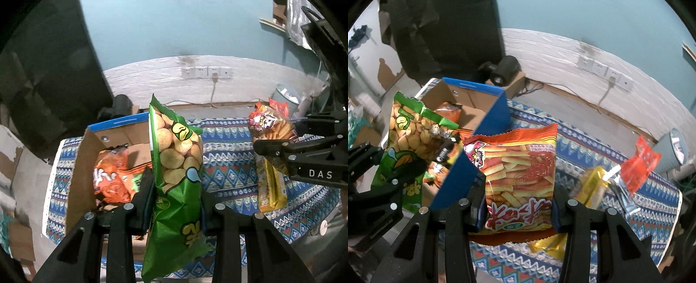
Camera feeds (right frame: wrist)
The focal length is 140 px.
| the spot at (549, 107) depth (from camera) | 84.3 cm |
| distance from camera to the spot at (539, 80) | 88.0 cm |
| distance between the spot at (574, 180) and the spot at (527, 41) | 77.5 cm |
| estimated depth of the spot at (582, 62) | 60.6 cm |
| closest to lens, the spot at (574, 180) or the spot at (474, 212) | The spot at (474, 212) |
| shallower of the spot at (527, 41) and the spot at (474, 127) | The spot at (474, 127) |
